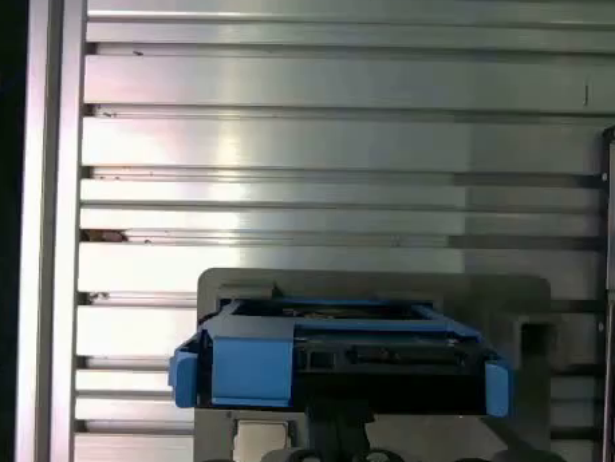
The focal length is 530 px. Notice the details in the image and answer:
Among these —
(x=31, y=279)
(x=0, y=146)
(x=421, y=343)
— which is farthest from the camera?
(x=0, y=146)

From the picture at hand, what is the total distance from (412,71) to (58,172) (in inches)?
9.25

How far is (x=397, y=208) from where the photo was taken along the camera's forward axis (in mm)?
338

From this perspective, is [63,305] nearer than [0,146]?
Yes

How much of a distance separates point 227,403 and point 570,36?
31.6 centimetres

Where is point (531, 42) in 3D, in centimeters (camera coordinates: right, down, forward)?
(14.4, -12.2, 34.0)

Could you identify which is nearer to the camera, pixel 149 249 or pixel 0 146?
pixel 149 249

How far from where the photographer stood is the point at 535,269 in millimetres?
338

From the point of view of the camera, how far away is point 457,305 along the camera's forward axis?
12.98 inches

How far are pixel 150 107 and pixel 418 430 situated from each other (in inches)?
9.98

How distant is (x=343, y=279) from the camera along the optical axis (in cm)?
33.2

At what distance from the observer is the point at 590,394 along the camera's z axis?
1.109 feet

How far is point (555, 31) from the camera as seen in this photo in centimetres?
34.1

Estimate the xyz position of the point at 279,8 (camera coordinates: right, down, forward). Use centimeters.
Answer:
(-1.8, -14.4, 34.0)

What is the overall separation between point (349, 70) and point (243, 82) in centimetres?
6.8

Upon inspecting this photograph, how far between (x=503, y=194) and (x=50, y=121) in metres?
0.294

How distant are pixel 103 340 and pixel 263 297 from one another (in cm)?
11.4

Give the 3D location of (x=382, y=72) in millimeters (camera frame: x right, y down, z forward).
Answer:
(48, -101, 340)

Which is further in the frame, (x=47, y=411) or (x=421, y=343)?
(x=47, y=411)

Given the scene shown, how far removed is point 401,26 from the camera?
340 millimetres

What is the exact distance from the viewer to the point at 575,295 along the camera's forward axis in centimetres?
33.8

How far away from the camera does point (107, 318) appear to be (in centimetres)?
33.4

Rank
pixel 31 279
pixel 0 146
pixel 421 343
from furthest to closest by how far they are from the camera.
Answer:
pixel 0 146 → pixel 31 279 → pixel 421 343
